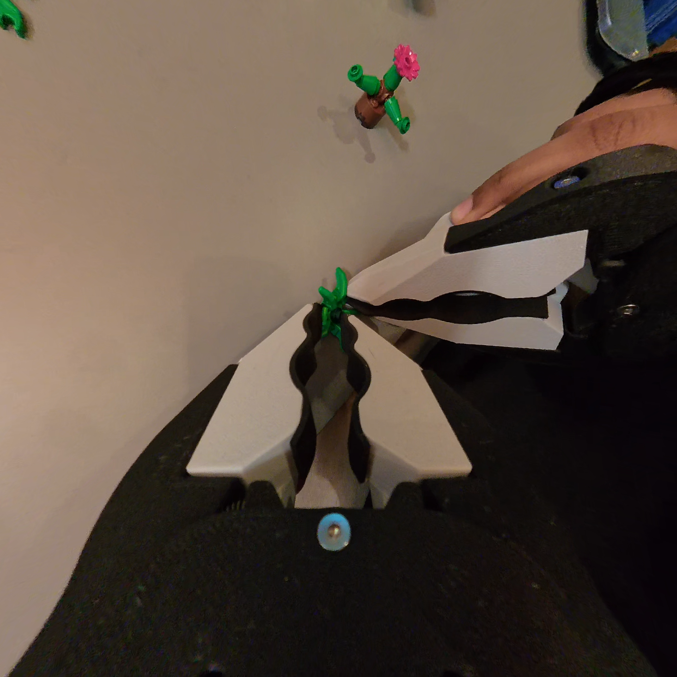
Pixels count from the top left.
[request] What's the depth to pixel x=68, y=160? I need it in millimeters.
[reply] Roughly 108 mm from the viewpoint.
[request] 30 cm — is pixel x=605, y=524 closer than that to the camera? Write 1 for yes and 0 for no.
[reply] 1
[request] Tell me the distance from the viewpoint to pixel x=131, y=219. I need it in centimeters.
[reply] That's 11.7 cm.
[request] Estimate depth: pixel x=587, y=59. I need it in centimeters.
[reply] Roughly 28.9 cm from the viewpoint.
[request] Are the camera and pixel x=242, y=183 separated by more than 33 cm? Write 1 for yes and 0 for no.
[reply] 0
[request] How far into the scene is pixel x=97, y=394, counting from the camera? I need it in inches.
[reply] Estimated at 4.4 in.
